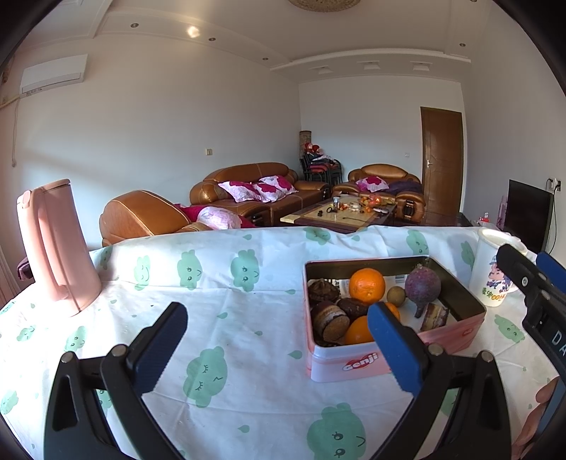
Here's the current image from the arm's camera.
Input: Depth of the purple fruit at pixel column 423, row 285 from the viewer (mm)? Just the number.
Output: 208
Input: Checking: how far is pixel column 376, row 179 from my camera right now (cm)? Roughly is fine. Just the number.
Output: 327
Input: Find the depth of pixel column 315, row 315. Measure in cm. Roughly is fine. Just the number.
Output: 21
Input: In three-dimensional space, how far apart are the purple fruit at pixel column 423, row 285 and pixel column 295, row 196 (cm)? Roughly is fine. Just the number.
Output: 285
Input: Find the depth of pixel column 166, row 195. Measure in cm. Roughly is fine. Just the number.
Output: 230
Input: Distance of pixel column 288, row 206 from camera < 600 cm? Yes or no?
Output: yes
